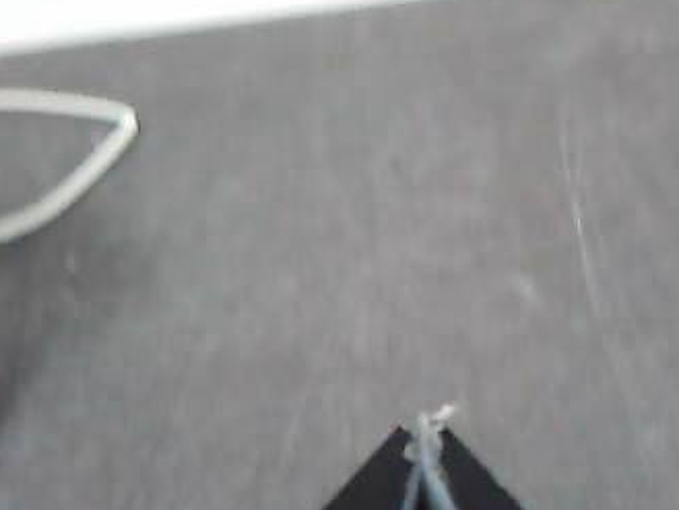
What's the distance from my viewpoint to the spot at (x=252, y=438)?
I'd say 33.9 cm.
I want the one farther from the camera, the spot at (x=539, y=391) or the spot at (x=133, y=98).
It would be the spot at (x=133, y=98).
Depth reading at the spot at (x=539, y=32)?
The camera is 64.9 cm from the spot at (x=539, y=32).
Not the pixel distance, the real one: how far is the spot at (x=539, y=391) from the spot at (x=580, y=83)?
Around 28.7 cm.
